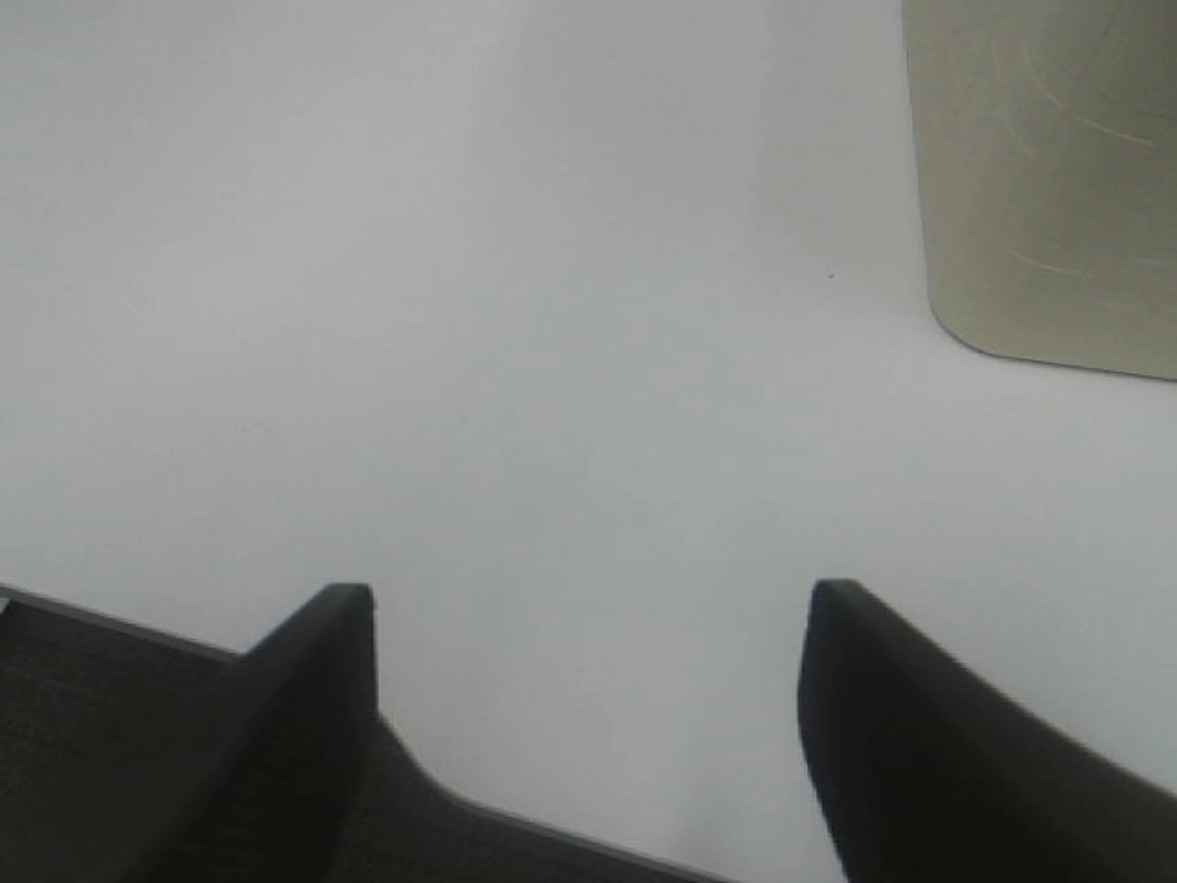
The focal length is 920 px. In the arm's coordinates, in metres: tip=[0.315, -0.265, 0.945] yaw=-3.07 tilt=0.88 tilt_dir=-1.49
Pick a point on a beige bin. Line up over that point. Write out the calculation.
Beige bin: at (1043, 100)
Where the gripper would land: (579, 821)
Gap right in the image: about 0.167 m
Gap up in the image: about 0.226 m
Image right, in the arm's axes = (cos(yaw), sin(yaw)) = (cos(-3.07), sin(-3.07)) = (-0.997, -0.072)
Image up, in the arm's axes = (-sin(yaw), cos(yaw)) = (0.072, -0.997)
Move = gap right * image right + gap up * image up = 0.167 * (-0.997, -0.072) + 0.226 * (0.072, -0.997) = (-0.150, -0.237) m
Target = tip + move = (0.315, -0.265) + (-0.150, -0.237) = (0.165, -0.502) m
Distance to move = sqrt((-0.150)^2 + (-0.237)^2) = 0.280 m
Lined up before moving (within 0.02 m)? 0.280 >= 0.02, so no
